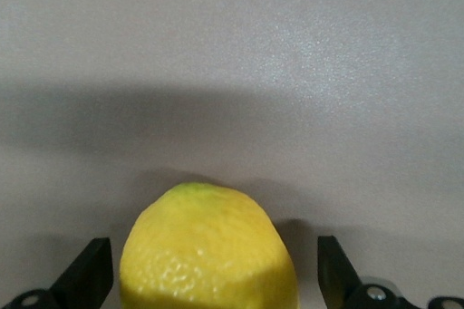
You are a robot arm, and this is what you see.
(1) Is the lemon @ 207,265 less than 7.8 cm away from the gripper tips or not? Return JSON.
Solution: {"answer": true}
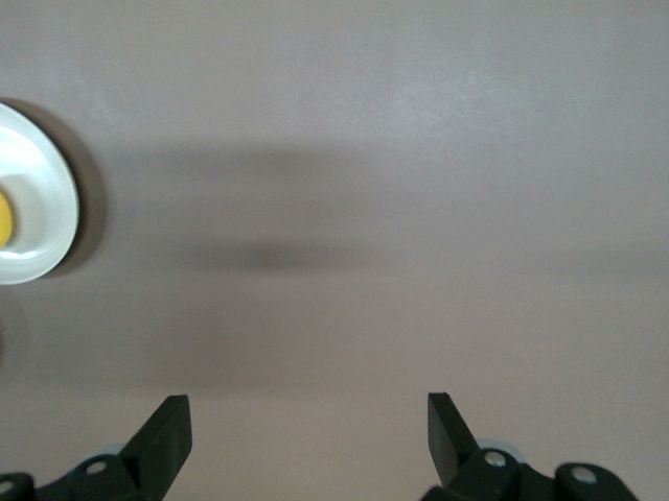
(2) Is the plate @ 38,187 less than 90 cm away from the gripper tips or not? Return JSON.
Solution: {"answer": true}
